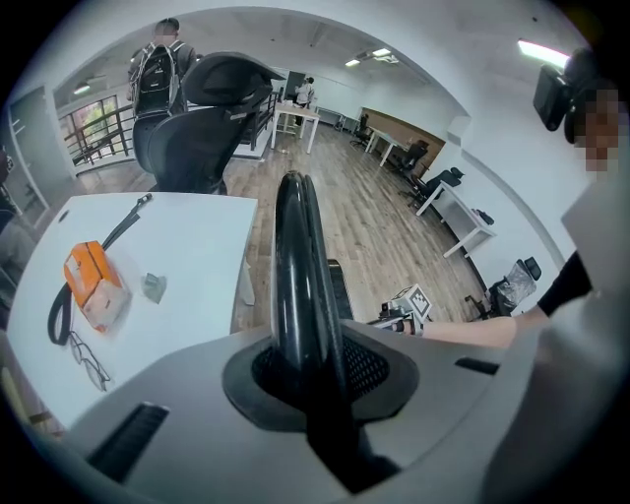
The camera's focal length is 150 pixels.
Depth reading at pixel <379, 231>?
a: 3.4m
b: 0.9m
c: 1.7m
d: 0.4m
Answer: c
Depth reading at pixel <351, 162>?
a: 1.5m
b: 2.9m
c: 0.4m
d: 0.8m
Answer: b
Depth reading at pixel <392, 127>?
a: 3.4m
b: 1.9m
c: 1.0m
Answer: a
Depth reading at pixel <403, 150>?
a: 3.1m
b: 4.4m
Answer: a
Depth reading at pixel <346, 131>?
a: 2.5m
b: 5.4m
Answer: b
